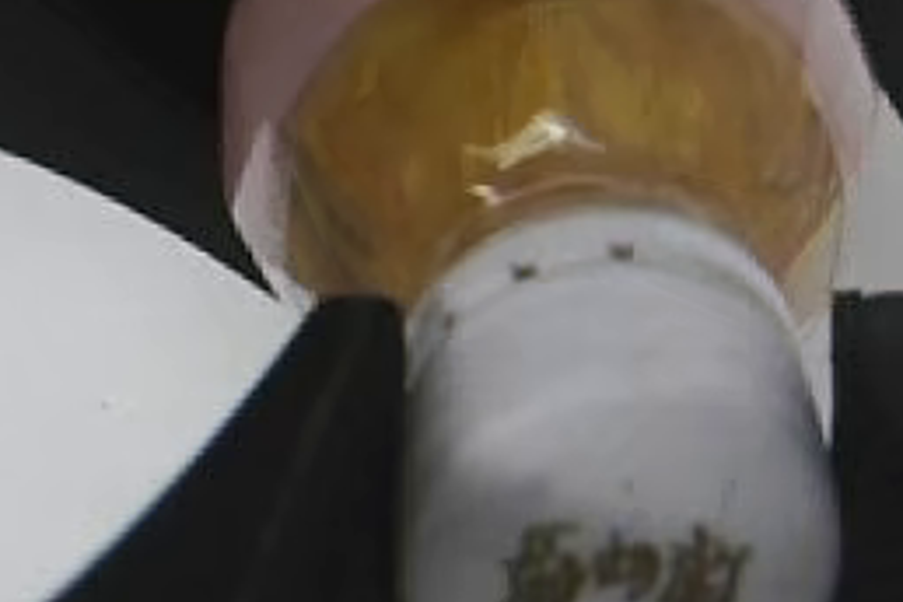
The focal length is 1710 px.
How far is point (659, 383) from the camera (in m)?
0.099
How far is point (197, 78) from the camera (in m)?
0.181
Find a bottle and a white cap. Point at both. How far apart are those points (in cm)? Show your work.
Bottle: at (551, 96), depth ~ 12.5 cm
White cap: at (621, 484), depth ~ 9.8 cm
Difference across the image ~ 2.2 cm
Depth difference = 12.5 - 9.8 = 2.7 cm
Total distance = sqrt(difference across the image**2 + depth difference**2) = sqrt(2.2**2 + 2.7**2) = 3.5 cm
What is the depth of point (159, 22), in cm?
18.2
